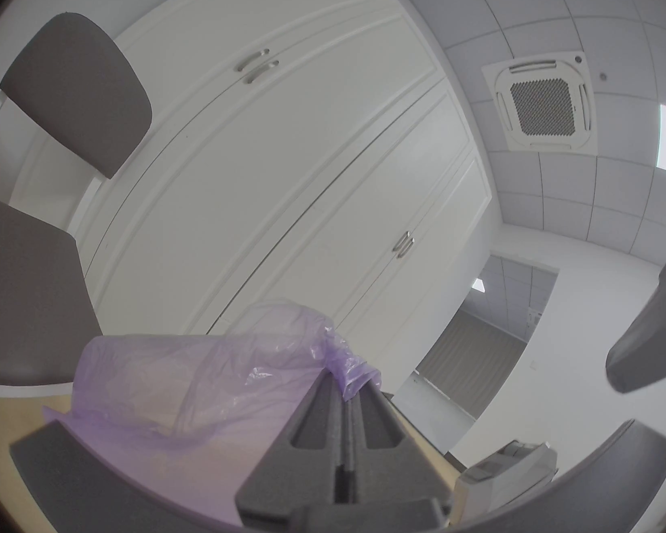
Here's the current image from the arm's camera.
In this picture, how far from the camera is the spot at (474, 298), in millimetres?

Approx. 5045 millimetres.

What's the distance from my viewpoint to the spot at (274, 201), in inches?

Approx. 22.1 inches.

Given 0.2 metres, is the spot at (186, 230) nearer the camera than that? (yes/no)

No.

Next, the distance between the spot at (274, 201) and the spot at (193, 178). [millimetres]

Approx. 223 millimetres.

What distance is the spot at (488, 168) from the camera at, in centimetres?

Approx. 189.3 centimetres.

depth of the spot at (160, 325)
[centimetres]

Approx. 50.7 centimetres.

